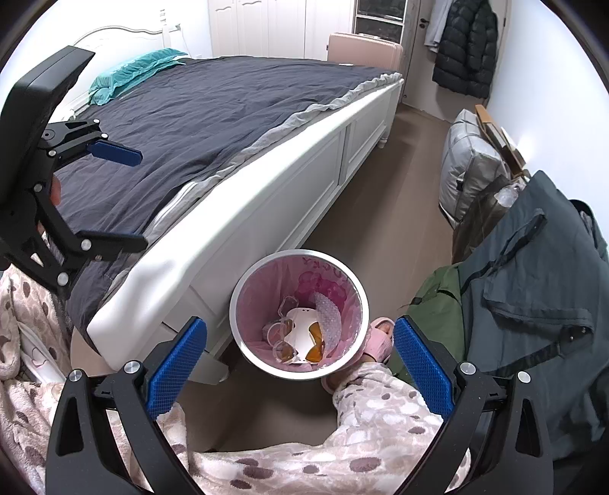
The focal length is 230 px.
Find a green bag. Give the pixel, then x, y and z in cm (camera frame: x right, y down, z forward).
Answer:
[438,305], at (32.1, 11.6, 46.7)

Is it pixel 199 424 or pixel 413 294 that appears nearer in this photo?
pixel 199 424

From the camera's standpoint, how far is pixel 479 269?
0.405m

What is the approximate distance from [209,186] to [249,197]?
0.203 feet

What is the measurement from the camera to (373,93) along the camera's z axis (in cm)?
62.8

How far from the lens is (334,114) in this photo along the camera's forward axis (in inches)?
18.58

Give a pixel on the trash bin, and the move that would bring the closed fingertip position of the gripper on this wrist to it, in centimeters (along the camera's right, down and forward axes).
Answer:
(299, 314), offset (-0.2, 11.5, 45.8)

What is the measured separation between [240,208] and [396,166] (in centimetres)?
113.4

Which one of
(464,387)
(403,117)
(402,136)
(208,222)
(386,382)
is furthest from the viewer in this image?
(403,117)

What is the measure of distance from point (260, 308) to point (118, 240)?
443 millimetres

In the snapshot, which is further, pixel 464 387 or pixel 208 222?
pixel 208 222

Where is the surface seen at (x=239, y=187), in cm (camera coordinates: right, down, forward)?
(-8.4, -9.5, 31.1)

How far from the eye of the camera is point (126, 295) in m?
0.212

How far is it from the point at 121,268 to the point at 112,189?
0.210 metres

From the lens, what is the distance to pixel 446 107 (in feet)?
5.206

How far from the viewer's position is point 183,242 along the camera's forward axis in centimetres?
25.6

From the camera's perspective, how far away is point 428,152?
1294 mm

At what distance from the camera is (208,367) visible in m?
0.418

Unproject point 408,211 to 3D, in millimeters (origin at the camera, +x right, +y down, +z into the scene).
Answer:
(482, -194, 952)
